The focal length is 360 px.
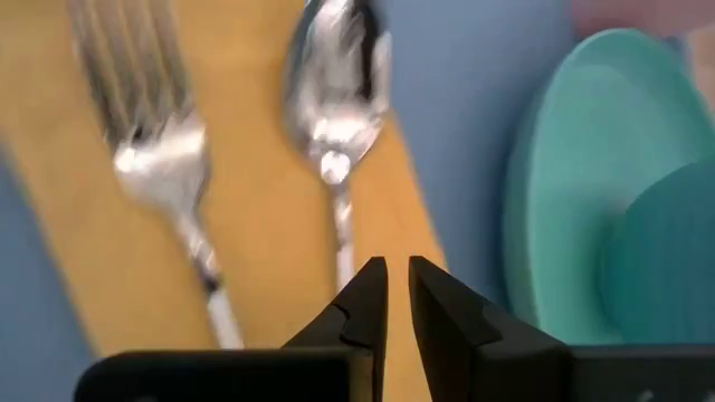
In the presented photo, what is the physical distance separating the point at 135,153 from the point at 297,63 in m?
0.063

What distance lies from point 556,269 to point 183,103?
7.95 inches

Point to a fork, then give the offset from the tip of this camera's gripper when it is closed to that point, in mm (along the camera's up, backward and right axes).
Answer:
(156, 145), offset (37, -2, -73)

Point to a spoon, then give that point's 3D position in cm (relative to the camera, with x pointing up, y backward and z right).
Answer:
[334,101], at (4.0, -13.9, -1.0)

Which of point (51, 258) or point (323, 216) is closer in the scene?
point (51, 258)

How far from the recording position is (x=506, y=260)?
0.561 ft

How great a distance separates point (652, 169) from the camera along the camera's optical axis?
0.259m

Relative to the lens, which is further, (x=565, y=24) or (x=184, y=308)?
(x=565, y=24)

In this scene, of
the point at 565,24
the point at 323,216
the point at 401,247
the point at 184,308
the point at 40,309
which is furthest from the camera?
the point at 565,24

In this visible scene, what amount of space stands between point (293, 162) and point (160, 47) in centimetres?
5.6

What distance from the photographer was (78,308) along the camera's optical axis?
104 millimetres

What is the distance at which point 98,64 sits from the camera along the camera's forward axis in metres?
0.105

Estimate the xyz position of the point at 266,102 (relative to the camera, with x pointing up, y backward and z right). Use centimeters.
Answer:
(3.8, -13.2, -3.4)

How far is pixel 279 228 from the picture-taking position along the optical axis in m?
0.130

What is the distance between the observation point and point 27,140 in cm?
10.0

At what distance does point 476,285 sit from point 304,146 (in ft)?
0.367

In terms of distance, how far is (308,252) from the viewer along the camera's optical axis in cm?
13.4

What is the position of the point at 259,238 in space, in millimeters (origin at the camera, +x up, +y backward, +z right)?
(-12, -126, -35)

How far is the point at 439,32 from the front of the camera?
185mm
